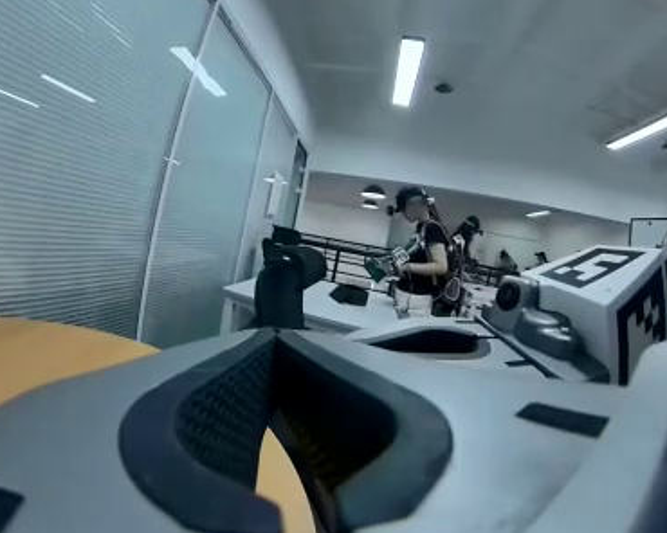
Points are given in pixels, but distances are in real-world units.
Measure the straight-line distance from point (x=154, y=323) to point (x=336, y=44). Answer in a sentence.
Measured in 3D, the distance from point (x=154, y=323) to point (x=336, y=44) is 340.9 cm.
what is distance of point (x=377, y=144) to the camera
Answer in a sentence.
The camera sees point (x=377, y=144) at a depth of 387.8 cm.
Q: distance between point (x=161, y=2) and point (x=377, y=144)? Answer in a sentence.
Point (x=161, y=2) and point (x=377, y=144) sit about 360.4 cm from each other.
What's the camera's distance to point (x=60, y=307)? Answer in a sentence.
Point (x=60, y=307) lies at roughly 70.8 cm from the camera.
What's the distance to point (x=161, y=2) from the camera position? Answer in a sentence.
Along the camera's viewing axis, point (x=161, y=2) is 63.9 cm out.
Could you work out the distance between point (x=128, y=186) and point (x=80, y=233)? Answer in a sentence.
The direct distance between point (x=128, y=186) and point (x=80, y=233) works out to 28.6 cm.
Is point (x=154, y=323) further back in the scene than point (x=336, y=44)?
no
